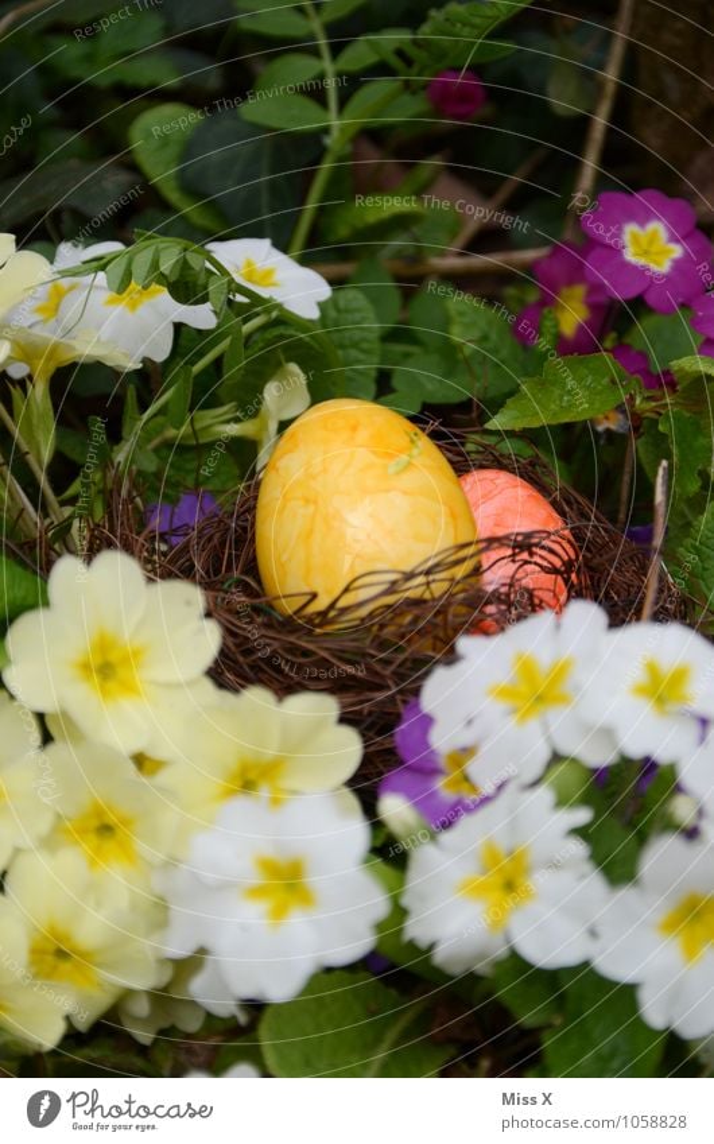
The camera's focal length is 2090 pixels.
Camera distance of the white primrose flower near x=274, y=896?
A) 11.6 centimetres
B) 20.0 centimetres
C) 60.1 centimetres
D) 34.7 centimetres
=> D
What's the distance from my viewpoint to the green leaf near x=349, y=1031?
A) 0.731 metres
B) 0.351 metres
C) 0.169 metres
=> B
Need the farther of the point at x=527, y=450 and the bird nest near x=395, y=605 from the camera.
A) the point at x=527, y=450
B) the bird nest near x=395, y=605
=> A
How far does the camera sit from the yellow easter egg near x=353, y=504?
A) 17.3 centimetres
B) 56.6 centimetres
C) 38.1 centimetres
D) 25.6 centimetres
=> C
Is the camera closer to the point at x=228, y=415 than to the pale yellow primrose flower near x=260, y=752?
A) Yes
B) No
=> B
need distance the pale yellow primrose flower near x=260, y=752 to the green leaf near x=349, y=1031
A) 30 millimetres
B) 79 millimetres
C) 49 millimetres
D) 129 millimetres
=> C
